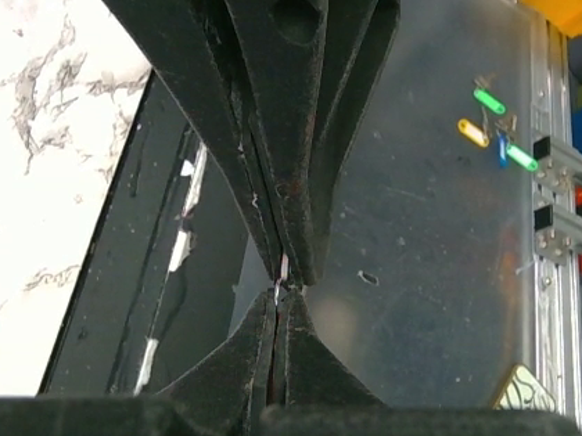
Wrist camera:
(1) the depth at point [6, 265] (centimetres)? Return JSON.
Solution: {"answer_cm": 39.8}
(2) the depth at point [214, 148] (centimetres)? Return JSON.
Solution: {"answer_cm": 12.1}
(3) the depth at point [451, 247] (centimetres)? Return JSON.
Solution: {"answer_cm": 62.1}
(4) the depth at point [536, 0] (centimetres)? Return JSON.
Solution: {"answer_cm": 86.4}
